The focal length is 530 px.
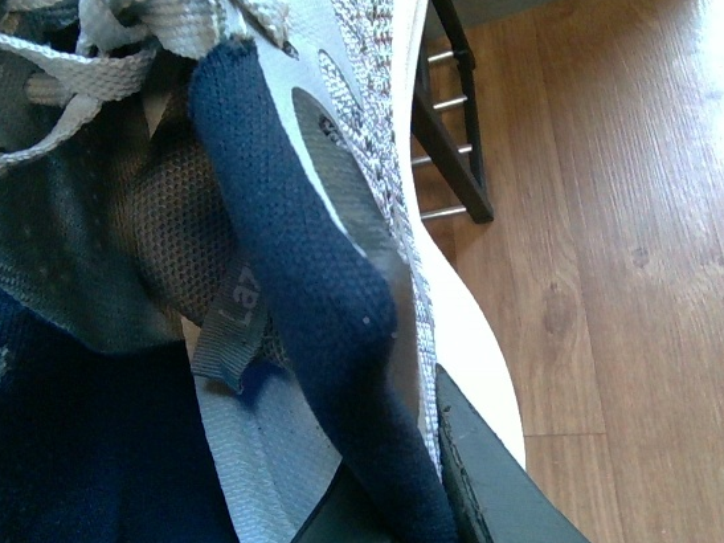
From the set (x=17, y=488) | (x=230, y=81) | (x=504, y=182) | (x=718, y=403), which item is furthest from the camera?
(x=504, y=182)

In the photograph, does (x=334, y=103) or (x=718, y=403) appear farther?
(x=718, y=403)

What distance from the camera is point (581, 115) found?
0.552 m

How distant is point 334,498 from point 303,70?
5.5cm

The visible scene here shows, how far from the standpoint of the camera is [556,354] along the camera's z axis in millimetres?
488

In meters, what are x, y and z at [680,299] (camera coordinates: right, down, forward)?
(0.284, 0.025, 0.460)

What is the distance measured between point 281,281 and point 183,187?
5.2 cm

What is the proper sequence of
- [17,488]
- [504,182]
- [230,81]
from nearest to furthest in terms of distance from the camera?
[230,81] → [17,488] → [504,182]

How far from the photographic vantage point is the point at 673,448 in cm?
42.6

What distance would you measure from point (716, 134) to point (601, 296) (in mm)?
193

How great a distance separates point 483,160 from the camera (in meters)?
0.579

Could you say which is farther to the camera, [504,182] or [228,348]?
[504,182]

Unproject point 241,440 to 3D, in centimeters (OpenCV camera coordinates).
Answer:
(-2.4, 3.4, 10.8)

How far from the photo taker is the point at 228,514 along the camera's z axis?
11.2 cm

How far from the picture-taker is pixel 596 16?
58.1 cm

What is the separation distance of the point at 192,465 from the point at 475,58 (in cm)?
61.0

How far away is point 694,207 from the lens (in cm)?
48.0

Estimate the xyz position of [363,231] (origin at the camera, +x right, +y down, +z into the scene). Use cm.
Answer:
(0.0, -0.5, 6.2)

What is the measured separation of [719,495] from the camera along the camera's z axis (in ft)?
1.322

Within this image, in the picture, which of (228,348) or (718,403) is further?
(718,403)

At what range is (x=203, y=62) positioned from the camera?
0.063m

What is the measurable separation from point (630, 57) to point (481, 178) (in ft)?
0.673

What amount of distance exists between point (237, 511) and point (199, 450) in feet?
0.054
